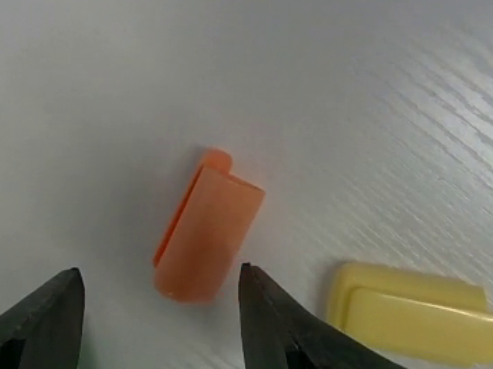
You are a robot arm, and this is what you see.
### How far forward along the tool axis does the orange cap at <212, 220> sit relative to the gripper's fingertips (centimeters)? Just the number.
1.5

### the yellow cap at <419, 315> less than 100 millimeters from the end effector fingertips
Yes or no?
yes

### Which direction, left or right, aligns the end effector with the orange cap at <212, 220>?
right

